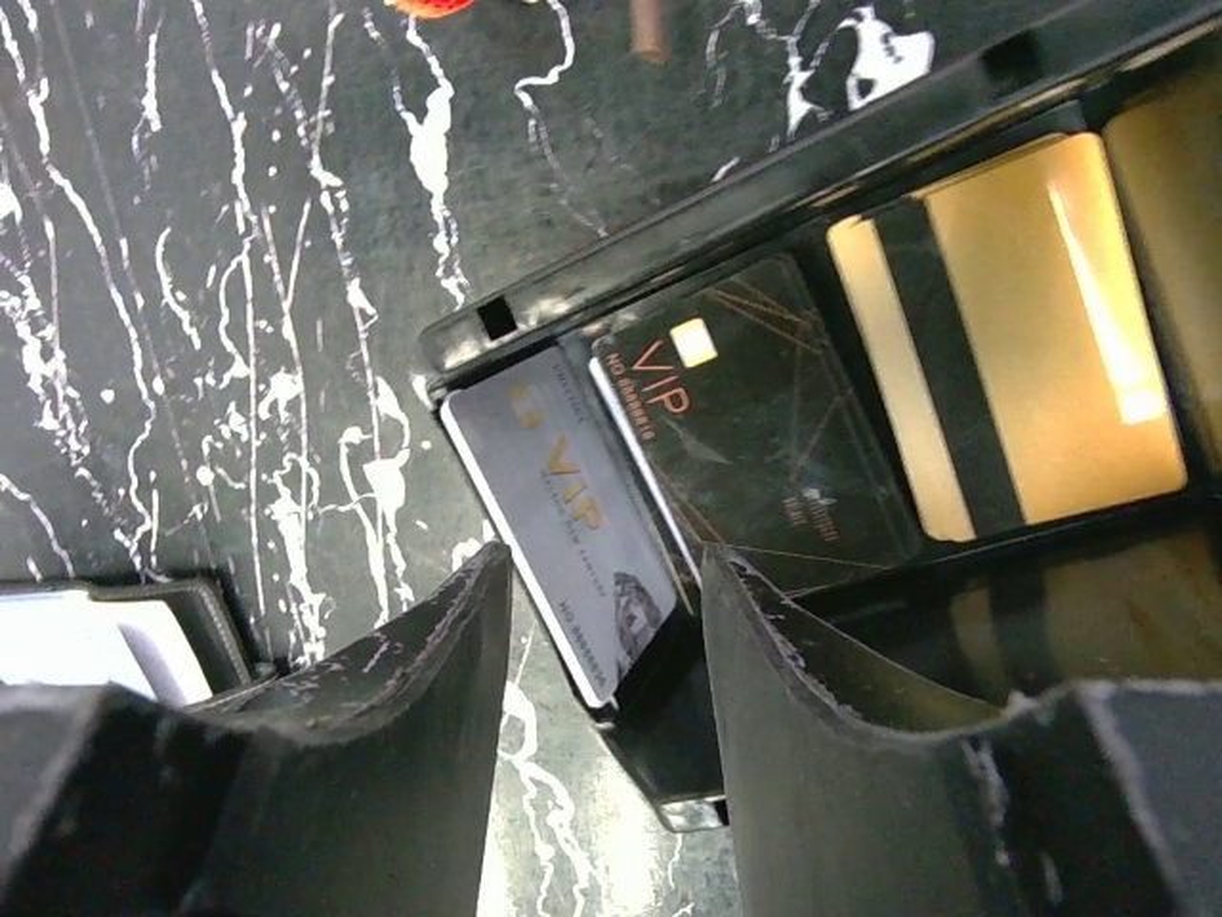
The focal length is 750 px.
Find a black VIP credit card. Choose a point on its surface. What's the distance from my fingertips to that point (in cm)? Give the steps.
Where the fingertips would meet: pixel (609, 564), depth ≈ 14.9 cm
Black VIP credit card: pixel (736, 411), depth ≈ 19.8 cm
Forward = object depth - fingertip depth = 19.8 - 14.9 = 4.9 cm
Right of the fingertips ≈ 3.3 cm
Down from the fingertips ≈ -3.4 cm
Straight-line distance = √(forward² + right² + down²) = √(4.9² + 3.3² + (-3.4)²) = 6.8 cm
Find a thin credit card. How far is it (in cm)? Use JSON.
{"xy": [527, 440], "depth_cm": 18.6}
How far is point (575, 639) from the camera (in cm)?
18.3
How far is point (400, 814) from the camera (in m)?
0.07
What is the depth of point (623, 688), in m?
0.19
